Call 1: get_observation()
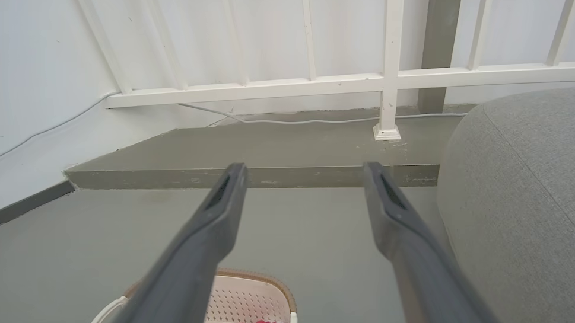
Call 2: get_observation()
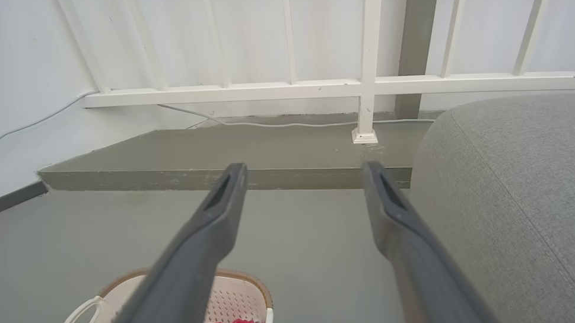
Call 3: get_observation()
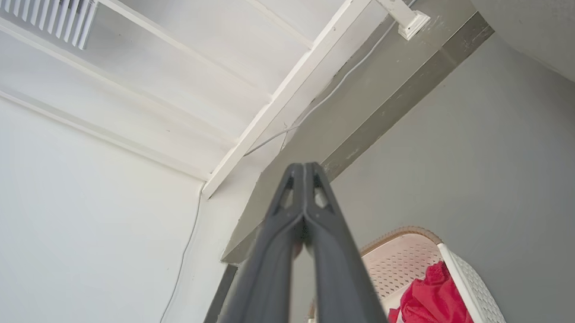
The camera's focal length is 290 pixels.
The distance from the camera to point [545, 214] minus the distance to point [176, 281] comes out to -63.5 cm.
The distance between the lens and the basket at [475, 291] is 35.1 cm.
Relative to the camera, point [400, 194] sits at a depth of 65.5 cm.
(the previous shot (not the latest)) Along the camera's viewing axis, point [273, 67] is 98.7 cm out.
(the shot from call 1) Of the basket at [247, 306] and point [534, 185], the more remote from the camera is the basket at [247, 306].
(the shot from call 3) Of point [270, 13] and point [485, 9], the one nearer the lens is point [485, 9].
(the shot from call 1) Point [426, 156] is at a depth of 75.5 cm.
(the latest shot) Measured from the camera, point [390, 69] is 75.6 cm away.
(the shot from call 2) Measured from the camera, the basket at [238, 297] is 49.3 cm away.
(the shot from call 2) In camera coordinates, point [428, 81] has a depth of 75.1 cm.
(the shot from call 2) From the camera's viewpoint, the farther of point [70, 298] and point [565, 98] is point [70, 298].
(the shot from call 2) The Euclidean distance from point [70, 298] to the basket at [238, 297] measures 40.6 cm.
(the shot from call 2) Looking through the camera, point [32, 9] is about 72.5 cm away.
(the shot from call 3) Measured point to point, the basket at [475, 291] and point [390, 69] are 57.3 cm apart.
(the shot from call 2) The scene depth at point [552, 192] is 29.2 cm.
